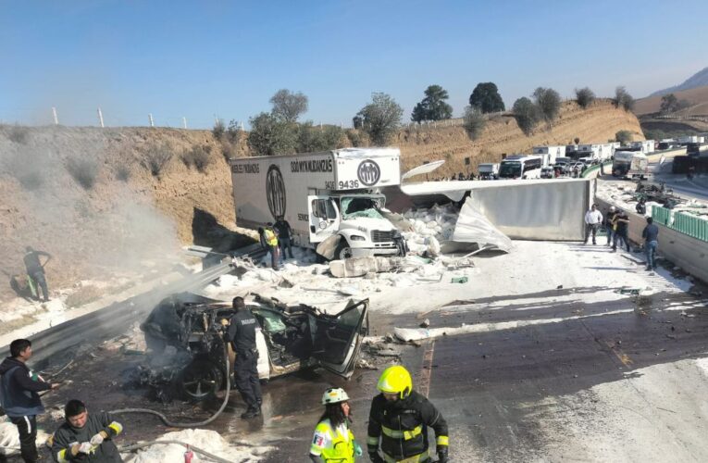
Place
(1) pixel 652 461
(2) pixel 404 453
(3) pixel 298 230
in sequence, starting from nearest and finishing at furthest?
(2) pixel 404 453
(1) pixel 652 461
(3) pixel 298 230

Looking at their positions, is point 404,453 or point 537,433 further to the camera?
point 537,433

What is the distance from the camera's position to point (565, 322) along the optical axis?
34.0 ft

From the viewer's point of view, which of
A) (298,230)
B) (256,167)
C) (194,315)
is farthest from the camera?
(256,167)

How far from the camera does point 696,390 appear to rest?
7.07 meters

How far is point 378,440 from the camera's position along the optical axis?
12.9ft

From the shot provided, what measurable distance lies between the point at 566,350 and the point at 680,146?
258 ft

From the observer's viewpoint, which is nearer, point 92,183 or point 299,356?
point 299,356

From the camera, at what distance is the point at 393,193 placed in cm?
2089

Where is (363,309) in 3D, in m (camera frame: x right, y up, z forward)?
(0.14, -1.22, 7.71)

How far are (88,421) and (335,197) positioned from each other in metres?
12.9

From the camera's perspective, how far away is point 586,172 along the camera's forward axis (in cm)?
4172

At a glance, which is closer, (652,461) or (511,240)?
(652,461)

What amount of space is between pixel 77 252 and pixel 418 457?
17.3 m

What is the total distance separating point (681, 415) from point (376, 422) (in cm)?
485

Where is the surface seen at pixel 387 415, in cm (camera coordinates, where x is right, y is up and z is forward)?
(26, -143, 386)

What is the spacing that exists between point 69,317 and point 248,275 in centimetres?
489

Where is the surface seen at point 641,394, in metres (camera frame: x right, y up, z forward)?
(4.07, -2.30, 7.02)

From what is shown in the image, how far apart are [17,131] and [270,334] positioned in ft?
69.9

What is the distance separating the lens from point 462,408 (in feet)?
22.4

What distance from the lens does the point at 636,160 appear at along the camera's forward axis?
138 ft

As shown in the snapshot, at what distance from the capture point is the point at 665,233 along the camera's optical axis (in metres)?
15.2

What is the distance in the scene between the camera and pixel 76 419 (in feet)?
13.3
